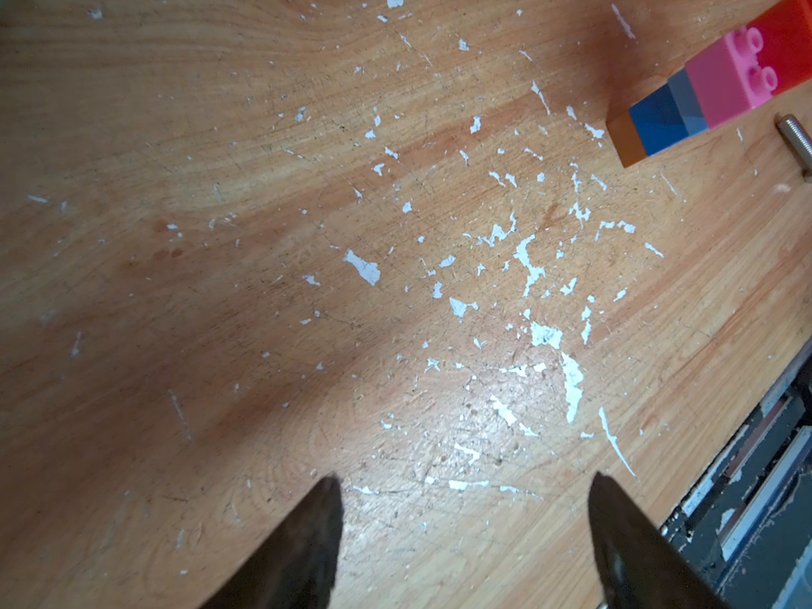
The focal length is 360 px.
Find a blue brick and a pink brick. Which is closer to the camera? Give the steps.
Blue brick: pixel (686, 100), depth ~ 18.4 cm
Pink brick: pixel (733, 84), depth ~ 15.7 cm
Compare the depths: 15.7 < 18.4
Answer: pink brick
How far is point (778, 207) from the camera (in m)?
0.33
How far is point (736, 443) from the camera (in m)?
0.28
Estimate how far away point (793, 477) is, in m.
0.30
